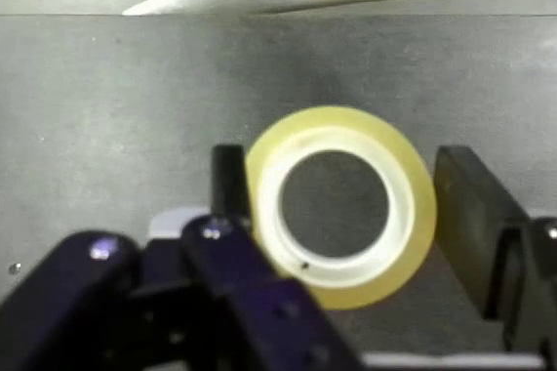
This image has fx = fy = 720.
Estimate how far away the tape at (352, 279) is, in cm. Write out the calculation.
True size ≈ 4.8 cm
Opposite edges: (332, 106), (355, 307)
Apparent size = sqrt((355 - 332)^2 + (307 - 106)^2) = 202 px
Distance from the camera = focal length * true size / apparent size = 720 * 4.8 / 202 = 17.1 cm
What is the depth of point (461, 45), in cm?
28.3
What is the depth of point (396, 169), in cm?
16.9
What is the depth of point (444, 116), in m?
0.282
